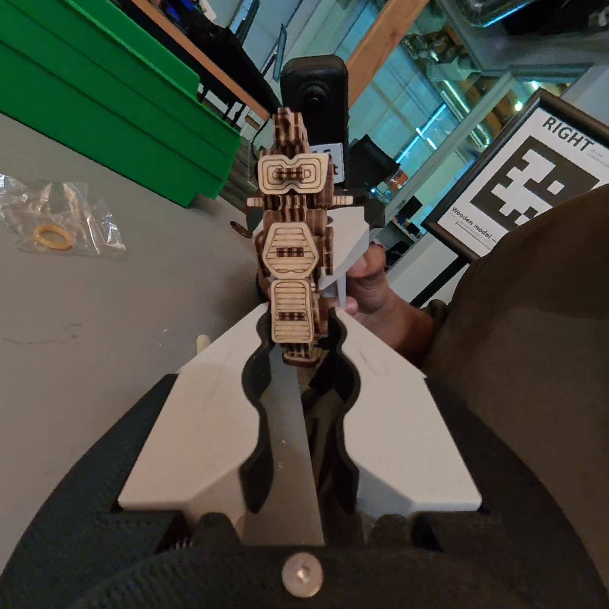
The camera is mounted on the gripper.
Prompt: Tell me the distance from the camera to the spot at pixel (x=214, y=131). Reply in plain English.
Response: From where the picture was taken, the spot at pixel (x=214, y=131) is about 0.359 m away.

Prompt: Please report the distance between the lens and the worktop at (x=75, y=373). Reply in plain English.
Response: Measured from the camera, the worktop at (x=75, y=373) is 0.166 m away.

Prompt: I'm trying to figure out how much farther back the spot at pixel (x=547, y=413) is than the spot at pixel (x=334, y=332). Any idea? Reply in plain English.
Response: The range offset of the spot at pixel (x=547, y=413) beyond the spot at pixel (x=334, y=332) is 0.072 m.

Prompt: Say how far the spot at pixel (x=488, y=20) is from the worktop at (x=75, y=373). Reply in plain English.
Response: Taking depth into account, the spot at pixel (x=488, y=20) and the worktop at (x=75, y=373) are 4.222 m apart.

